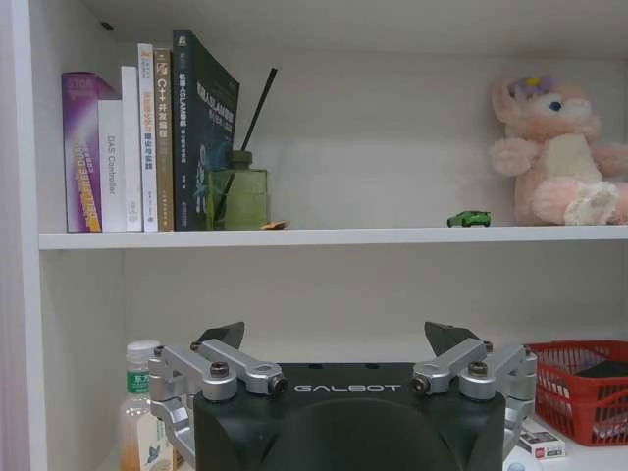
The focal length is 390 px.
### How far is the surface at (332, 142) to the surface at (598, 202)?
[A] 0.419 m [B] 0.244 m [C] 0.083 m [D] 0.142 m
A

### Depth estimate for the tiny green toy car @ (470, 219), please.
[A] 0.146 m [B] 0.075 m [C] 0.285 m [D] 0.556 m
D

### Please determine how far apart the tiny green toy car @ (470, 219) and the surface at (97, 56) are.
[A] 0.613 m [B] 1.009 m
A

### Give me the depth of the green-capped bottle @ (142, 413).
[A] 0.464 m [B] 0.895 m
A

